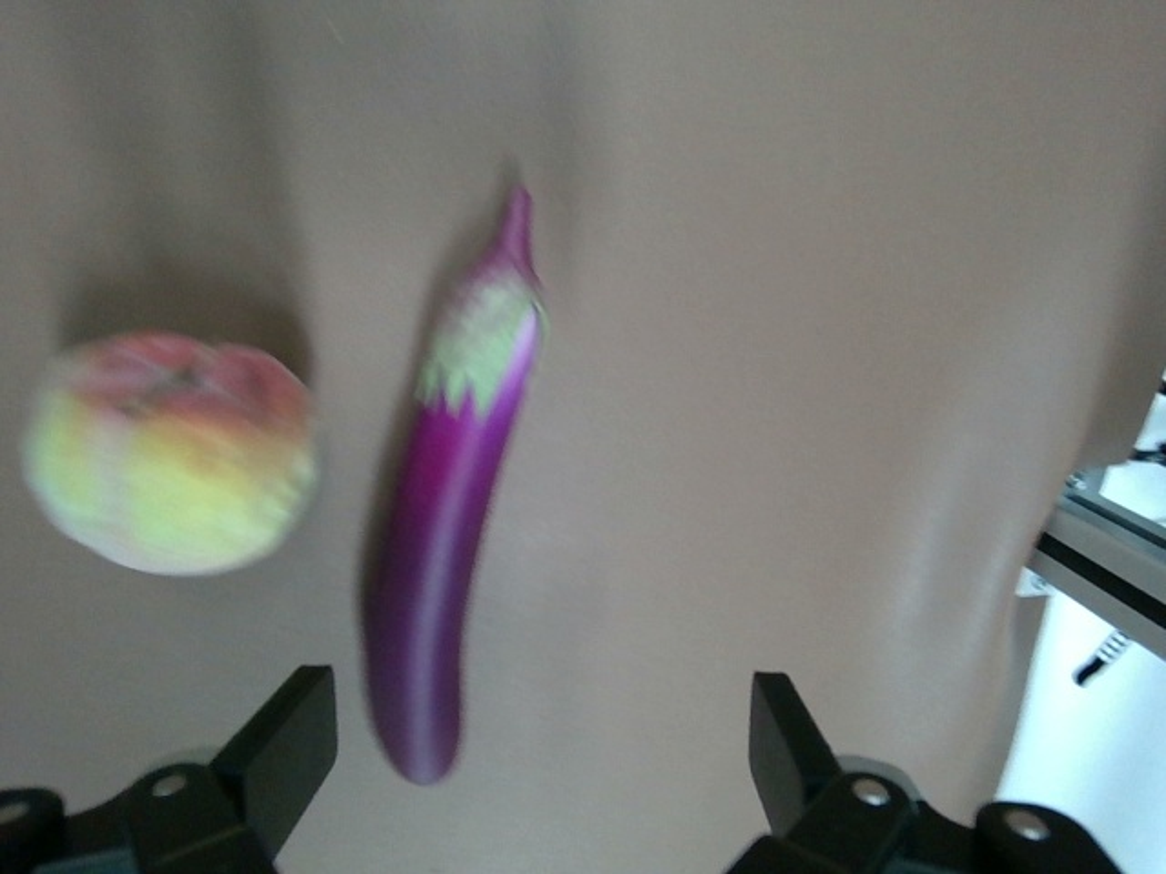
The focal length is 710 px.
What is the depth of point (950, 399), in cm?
32.3
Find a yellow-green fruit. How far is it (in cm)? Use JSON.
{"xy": [168, 450], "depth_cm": 18.5}
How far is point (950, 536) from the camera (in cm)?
35.3
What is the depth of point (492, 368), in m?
0.23
